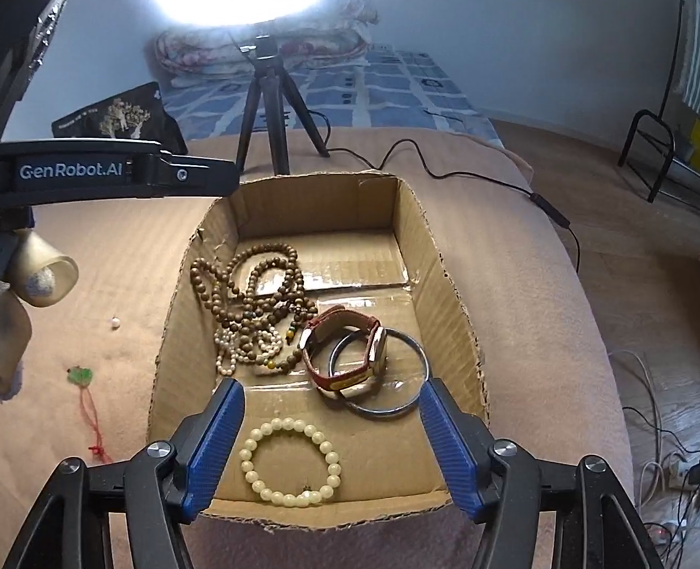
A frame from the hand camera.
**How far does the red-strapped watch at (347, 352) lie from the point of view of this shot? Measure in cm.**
23.4 centimetres

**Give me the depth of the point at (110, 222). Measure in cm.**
36.8 centimetres

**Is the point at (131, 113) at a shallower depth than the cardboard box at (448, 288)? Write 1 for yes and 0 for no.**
0

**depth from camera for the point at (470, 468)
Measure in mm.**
68 millimetres

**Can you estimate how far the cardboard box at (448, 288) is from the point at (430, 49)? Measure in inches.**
60.0 inches

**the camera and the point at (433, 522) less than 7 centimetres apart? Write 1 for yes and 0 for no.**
0

